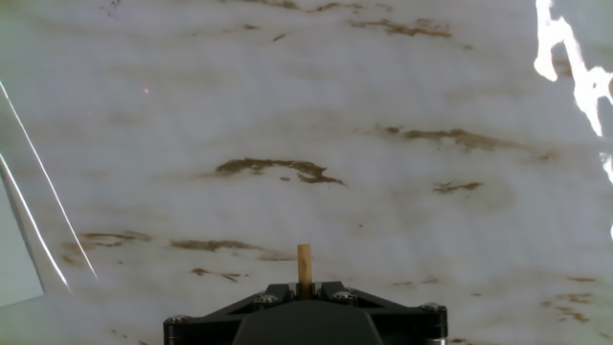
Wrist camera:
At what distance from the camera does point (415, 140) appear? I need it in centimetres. Maybe 38.3 centimetres.
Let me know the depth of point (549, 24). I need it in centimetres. The camera is 38.4 centimetres from point (549, 24).
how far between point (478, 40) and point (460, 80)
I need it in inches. roughly 1.5 inches
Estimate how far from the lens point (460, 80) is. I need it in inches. About 15.0 inches.
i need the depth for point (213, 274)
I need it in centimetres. 37.7 centimetres from the camera.
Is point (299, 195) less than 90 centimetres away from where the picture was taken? yes
